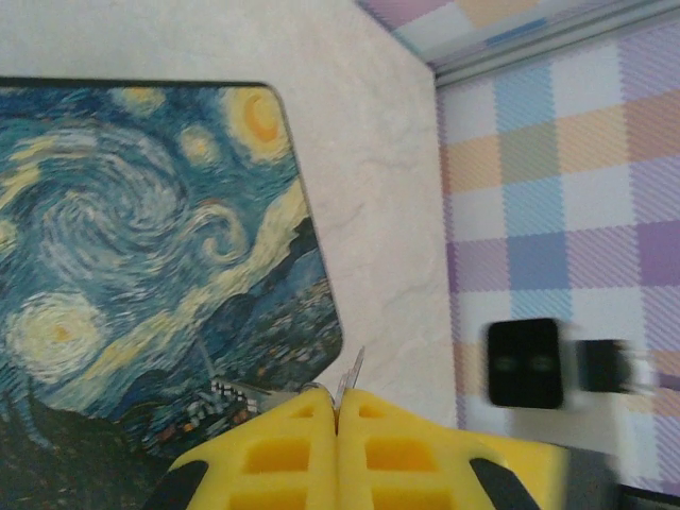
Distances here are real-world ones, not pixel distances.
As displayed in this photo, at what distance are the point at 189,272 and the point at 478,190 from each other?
62.5 centimetres

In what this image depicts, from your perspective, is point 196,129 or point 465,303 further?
point 465,303

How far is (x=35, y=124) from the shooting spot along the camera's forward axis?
0.146 m

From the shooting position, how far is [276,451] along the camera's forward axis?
71 mm

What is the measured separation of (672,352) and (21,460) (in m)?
0.706

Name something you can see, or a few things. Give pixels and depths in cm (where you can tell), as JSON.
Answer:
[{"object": "box lid", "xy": [138, 244], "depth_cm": 17.3}, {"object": "key", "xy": [352, 371]}]

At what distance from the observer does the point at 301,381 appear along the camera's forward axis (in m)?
0.246

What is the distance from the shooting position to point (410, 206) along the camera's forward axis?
57.7 cm

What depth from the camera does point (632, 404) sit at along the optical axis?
58.3 cm

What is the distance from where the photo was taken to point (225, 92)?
216mm

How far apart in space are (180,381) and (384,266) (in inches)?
13.77

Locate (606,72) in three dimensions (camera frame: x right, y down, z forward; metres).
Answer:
(0.402, -0.271, 0.610)

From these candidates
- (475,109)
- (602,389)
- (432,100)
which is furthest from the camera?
(475,109)

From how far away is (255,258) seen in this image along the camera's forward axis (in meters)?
0.225

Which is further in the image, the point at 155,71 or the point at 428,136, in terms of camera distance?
the point at 428,136

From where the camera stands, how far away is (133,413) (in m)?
0.166

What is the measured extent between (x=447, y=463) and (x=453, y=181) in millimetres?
730

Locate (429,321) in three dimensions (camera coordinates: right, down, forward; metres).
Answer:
(0.137, 0.093, 0.597)
